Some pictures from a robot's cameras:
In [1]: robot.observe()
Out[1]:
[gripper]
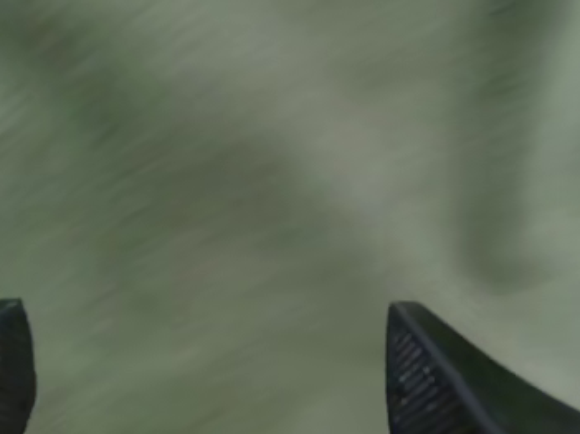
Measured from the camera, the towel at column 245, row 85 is 5.9 inches away.
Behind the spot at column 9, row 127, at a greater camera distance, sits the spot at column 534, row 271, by 1.0 inches.
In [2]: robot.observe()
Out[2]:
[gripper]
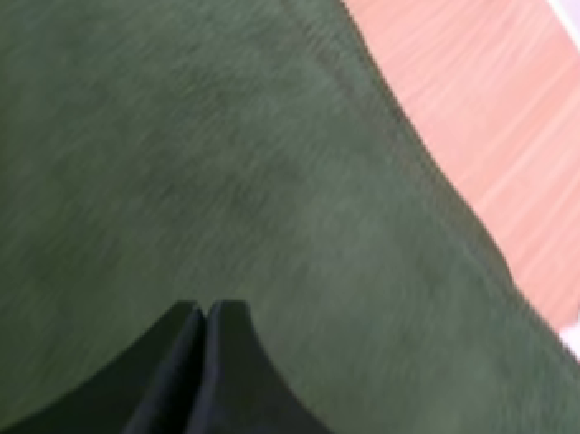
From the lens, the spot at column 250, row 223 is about 6.9 inches away.
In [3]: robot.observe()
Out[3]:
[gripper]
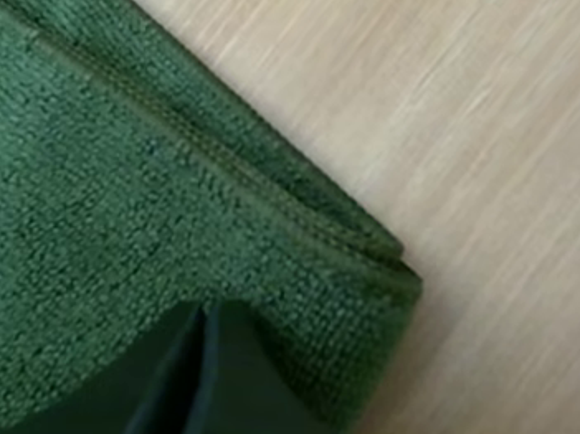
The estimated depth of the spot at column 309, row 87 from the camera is 5.7 inches.
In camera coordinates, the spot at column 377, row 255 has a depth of 5.0 inches.
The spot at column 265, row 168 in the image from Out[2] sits 7.0 inches from the camera.
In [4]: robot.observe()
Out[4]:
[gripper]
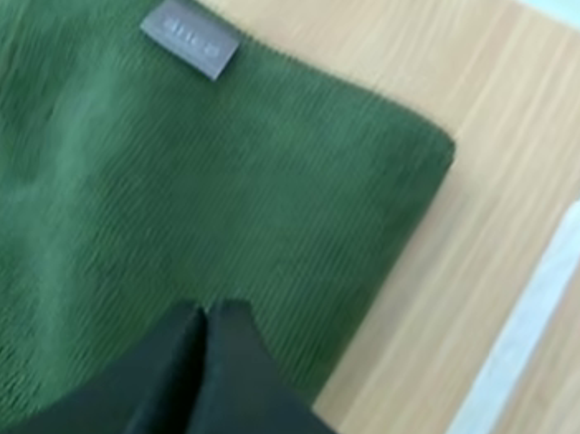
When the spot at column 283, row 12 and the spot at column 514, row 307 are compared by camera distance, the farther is the spot at column 283, row 12.
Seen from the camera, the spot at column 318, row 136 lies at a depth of 8.4 inches.
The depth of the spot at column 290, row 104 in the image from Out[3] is 5.7 inches.
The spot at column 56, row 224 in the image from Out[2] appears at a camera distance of 5.9 inches.
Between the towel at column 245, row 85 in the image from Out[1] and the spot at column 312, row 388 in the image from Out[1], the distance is 3.2 inches.
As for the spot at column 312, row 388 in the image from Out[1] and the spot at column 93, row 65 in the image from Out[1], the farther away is the spot at column 312, row 388 in the image from Out[1].
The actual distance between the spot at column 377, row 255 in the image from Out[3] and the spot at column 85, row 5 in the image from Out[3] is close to 3.7 inches.
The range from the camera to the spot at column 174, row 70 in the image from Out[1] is 5.8 inches.
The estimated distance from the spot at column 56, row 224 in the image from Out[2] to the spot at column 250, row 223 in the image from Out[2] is 2.0 inches.
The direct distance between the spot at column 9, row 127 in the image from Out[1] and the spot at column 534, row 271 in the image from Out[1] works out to 5.5 inches.
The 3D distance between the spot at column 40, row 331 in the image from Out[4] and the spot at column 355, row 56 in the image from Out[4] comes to 5.5 inches.
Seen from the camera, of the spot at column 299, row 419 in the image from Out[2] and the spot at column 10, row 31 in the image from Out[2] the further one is the spot at column 10, row 31 in the image from Out[2].
